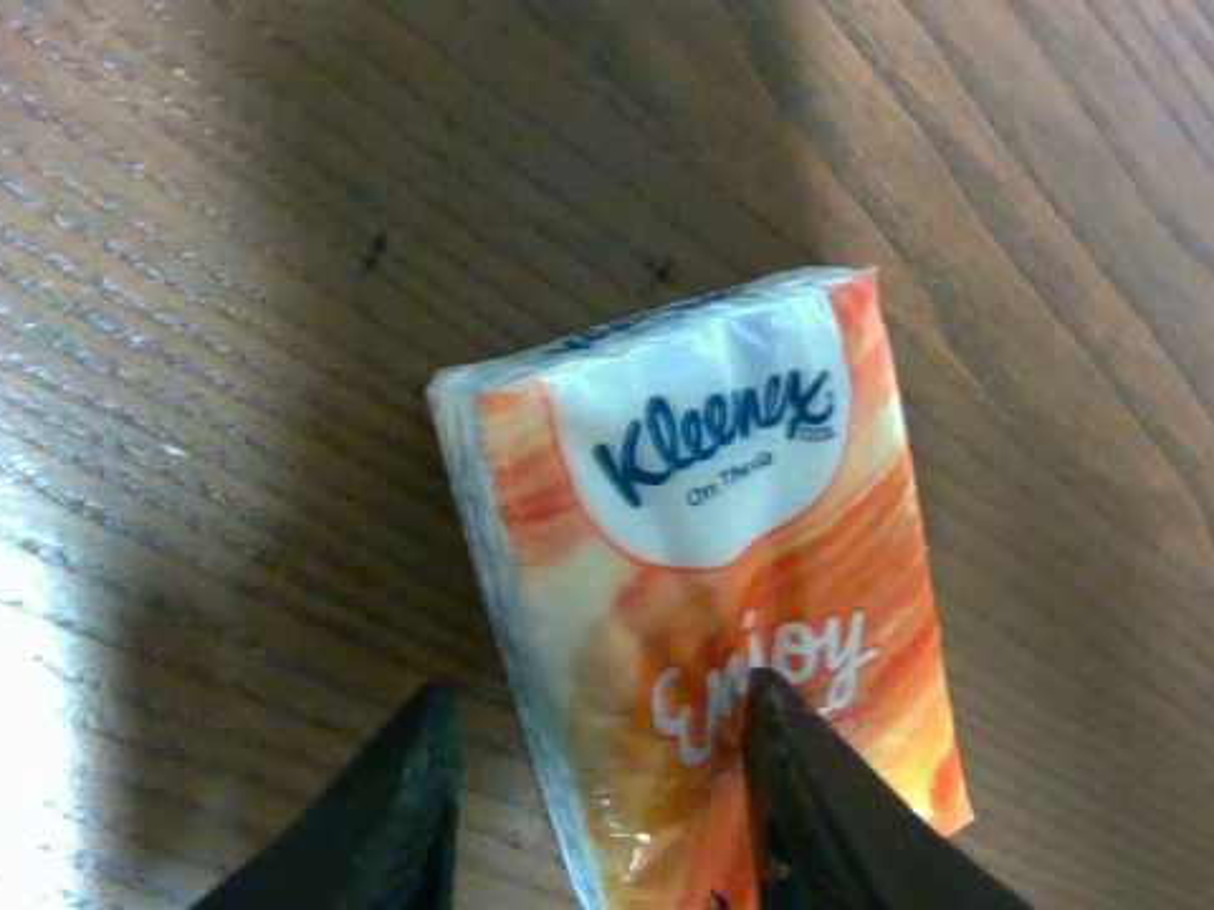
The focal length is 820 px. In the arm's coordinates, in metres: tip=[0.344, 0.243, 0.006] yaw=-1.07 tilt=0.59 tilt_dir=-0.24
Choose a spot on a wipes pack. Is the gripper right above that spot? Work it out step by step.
Wipes pack: pixel (676, 453)
Going straight down, the gripper lands at: (580, 752)
Offset right in the image: about 0.005 m
Offset up in the image: about 0.035 m
Image right, in the arm's axes = (cos(yaw), sin(yaw)) = (cos(-1.07), sin(-1.07)) = (0.480, -0.877)
Image up, in the arm's axes = (-sin(yaw), cos(yaw)) = (0.877, 0.480)
Move = offset right * image right + offset up * image up = 0.005 * (0.480, -0.877) + 0.035 * (0.877, 0.480) = (0.033, 0.012) m
New position = tip + move = (0.344, 0.243) + (0.033, 0.012) = (0.377, 0.255) m
Distance to move = sqrt(0.033^2 + 0.012^2) = 0.035 m
Lined up (within 0.02 m)? 0.035 >= 0.02, so no
